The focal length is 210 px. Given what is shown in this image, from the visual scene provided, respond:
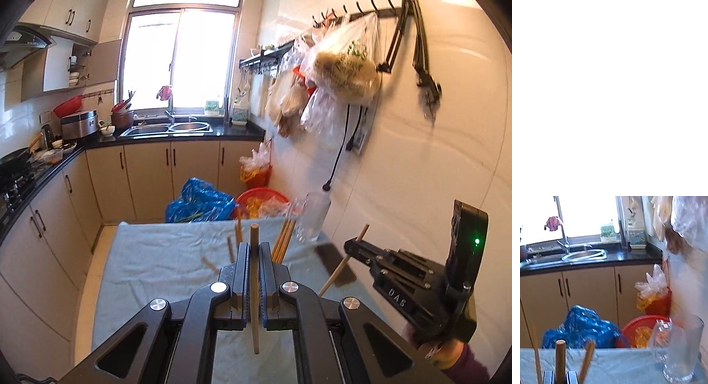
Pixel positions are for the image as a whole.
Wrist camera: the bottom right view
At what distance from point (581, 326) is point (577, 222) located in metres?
1.323

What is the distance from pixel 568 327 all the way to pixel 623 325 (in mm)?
674

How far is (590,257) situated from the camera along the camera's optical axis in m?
1.567

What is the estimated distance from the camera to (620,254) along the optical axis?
159.9 cm

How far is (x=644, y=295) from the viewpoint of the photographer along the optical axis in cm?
124.7

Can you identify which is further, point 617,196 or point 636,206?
point 617,196

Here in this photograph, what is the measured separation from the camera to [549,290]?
147.4 cm

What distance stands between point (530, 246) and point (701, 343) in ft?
5.943

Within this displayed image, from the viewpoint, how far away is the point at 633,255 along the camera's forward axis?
1.567 meters

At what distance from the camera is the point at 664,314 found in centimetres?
130.5

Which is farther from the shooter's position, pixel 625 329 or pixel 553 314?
pixel 553 314

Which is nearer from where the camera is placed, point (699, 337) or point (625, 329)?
point (699, 337)

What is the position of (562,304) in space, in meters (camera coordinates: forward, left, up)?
(1.511, 0.387, -0.110)

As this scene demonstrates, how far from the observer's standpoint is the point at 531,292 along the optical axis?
146.9 cm

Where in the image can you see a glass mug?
(682, 350)

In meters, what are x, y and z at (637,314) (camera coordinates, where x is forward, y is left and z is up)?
(1.558, -0.178, -0.177)

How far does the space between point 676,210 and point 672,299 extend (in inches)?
29.12

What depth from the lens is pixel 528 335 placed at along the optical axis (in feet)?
5.242
